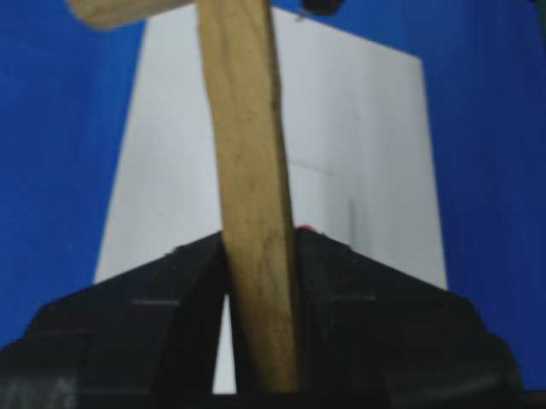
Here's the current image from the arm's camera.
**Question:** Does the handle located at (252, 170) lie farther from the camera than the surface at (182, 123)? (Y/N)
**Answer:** N

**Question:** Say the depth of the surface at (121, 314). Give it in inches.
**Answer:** Roughly 3.1 in

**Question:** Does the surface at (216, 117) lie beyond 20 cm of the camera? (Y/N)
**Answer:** N

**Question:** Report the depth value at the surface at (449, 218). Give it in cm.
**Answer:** Roughly 39.0 cm

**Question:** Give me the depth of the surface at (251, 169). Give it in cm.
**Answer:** Roughly 13.2 cm

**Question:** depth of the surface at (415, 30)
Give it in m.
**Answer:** Roughly 0.470 m

